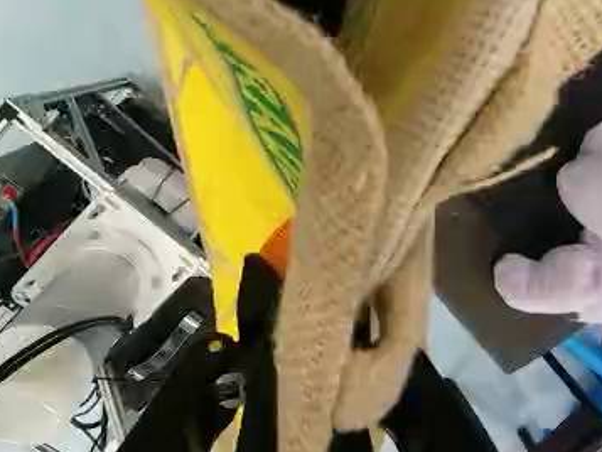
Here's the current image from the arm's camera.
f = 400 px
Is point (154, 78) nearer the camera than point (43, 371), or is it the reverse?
point (43, 371)
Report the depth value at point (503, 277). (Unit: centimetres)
roughly 58.9 cm
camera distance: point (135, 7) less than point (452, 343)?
yes
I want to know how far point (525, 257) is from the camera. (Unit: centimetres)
roughly 60.9 cm
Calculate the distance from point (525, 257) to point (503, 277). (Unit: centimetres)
roughly 5.6 cm
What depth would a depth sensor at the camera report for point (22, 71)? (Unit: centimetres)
roughly 107.0 cm
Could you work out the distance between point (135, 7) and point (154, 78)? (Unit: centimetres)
roughly 18.8 cm
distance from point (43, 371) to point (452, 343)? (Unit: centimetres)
roughly 138.5 cm
